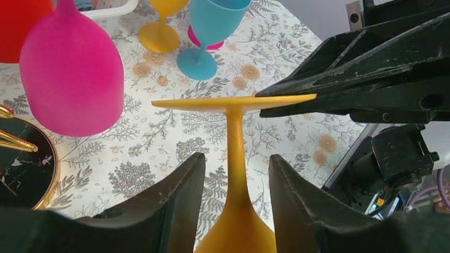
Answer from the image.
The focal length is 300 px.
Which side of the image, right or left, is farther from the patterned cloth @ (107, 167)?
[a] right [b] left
a
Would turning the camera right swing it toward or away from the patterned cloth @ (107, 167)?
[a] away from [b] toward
a
